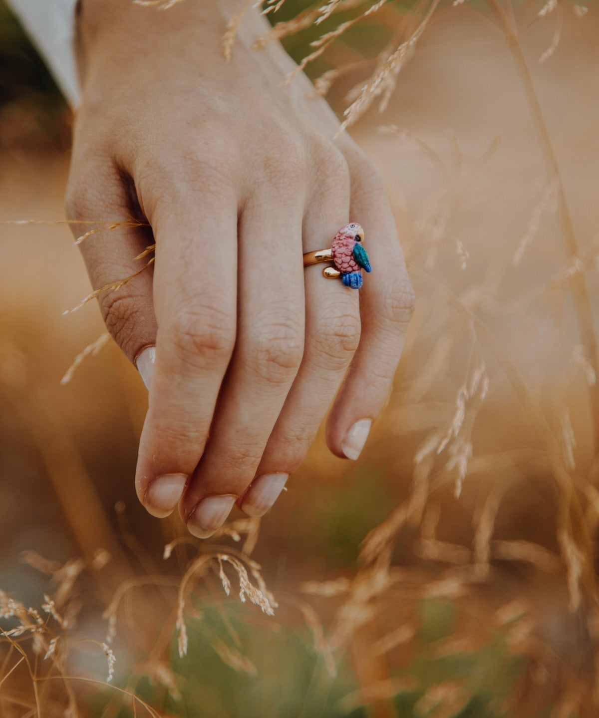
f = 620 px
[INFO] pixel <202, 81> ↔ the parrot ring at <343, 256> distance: 5.6 cm.
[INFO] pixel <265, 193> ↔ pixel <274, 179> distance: 0.4 cm.
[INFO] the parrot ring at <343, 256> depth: 14.6 cm.
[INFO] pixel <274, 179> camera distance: 14.6 cm.
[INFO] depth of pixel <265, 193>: 14.4 cm.
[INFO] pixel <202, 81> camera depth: 15.2 cm.
